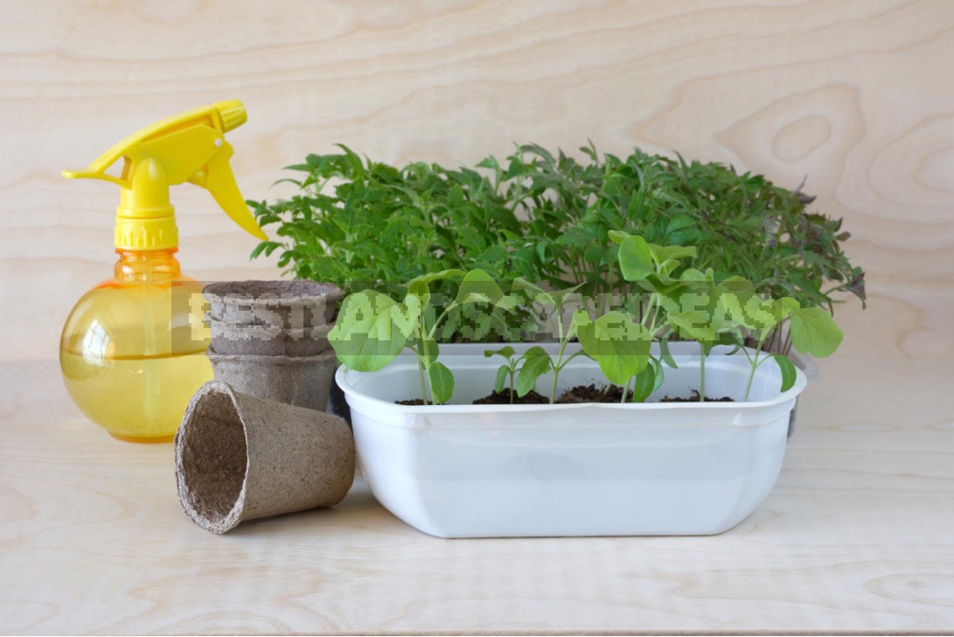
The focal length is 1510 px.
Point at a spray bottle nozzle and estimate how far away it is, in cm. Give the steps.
Location: (168, 168)
Opposite edges: (116, 214), (244, 122)
Apparent size = √((244 - 116)² + (214 - 122)²) = 158 px
True size ≈ 9.4 cm
Distance from the camera = focal length × true size / apparent size = 1510 × 9.4 / 158 = 89.8 cm
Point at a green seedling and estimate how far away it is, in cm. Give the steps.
Location: (407, 326)
Opposite edges: (336, 352), (502, 294)
Apparent size = √((502 - 336)² + (352 - 294)²) = 176 px
True size ≈ 8.9 cm
Distance from the camera = focal length × true size / apparent size = 1510 × 8.9 / 176 = 76.4 cm
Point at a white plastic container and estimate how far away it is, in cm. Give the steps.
Location: (569, 452)
Opposite edges: (359, 452), (783, 452)
Apparent size = 783 - 359 = 424 px
True size ≈ 21.9 cm
Distance from the camera = focal length × true size / apparent size = 1510 × 21.9 / 424 = 78.0 cm
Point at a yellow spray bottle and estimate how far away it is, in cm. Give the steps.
Location: (149, 283)
Opposite edges: (114, 436), (189, 112)
Apparent size = √((189 - 114)² + (436 - 112)²) = 333 px
True size ≈ 20.4 cm
Distance from the camera = focal length × true size / apparent size = 1510 × 20.4 / 333 = 92.5 cm
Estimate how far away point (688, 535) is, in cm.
79.9
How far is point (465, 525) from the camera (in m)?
0.791
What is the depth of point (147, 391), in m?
0.929
